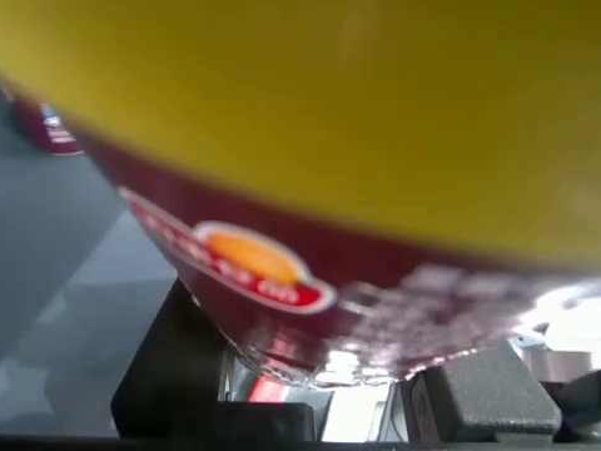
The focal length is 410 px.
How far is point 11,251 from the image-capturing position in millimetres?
239

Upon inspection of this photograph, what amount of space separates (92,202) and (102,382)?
12.4 cm

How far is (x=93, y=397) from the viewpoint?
20.9 cm

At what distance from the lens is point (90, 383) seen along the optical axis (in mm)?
212

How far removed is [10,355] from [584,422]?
401mm

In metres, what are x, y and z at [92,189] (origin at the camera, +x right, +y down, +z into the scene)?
(-0.148, -0.025, 0.280)

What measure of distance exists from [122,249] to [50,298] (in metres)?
0.051

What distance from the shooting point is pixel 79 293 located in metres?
0.237

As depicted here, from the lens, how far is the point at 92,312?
9.19 inches

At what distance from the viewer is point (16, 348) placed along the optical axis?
0.690 ft

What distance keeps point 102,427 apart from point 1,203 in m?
0.159

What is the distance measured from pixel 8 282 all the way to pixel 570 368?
46.9cm

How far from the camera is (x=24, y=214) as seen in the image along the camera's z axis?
0.833 ft

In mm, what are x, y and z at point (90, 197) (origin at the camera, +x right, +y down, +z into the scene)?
(-147, -20, 277)

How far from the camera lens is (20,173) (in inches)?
10.61

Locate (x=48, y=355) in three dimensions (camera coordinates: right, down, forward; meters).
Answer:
(-0.138, 0.071, 0.214)

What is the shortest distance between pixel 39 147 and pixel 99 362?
0.167m

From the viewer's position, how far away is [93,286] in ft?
0.795
